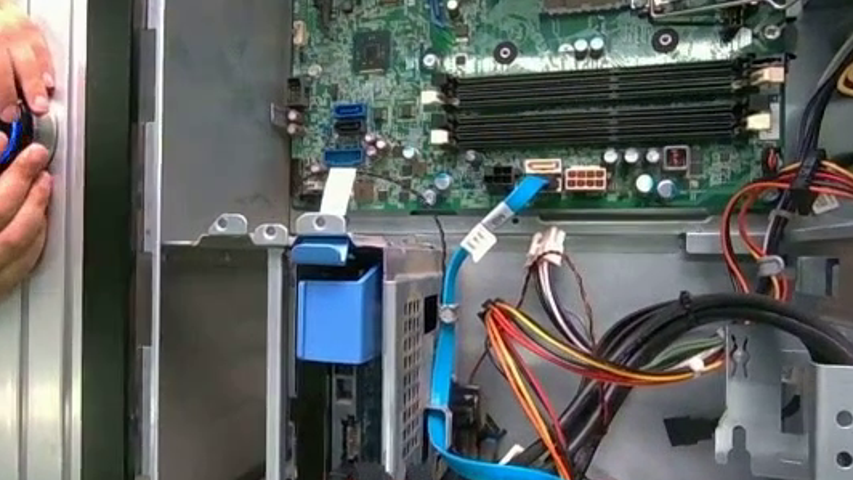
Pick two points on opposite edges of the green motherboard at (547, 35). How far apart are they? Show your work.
Actual size ≈ 24.2 cm
Edge pixels: (294, 35), (788, 35)
Size in pixels = 788 − 294 = 494 px
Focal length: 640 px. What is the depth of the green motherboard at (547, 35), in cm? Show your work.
Depth = focal length × actual size ÷ size in pixels = 640 × 24.2 ÷ 494 = 31.4 cm
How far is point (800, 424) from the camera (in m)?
0.247
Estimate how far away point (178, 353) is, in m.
0.266
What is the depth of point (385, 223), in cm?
35.2
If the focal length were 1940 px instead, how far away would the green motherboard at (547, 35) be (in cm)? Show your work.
Depth = focal length × actual size ÷ size in pixels = 1940 × 24.2 ÷ 494 = 95.0 cm
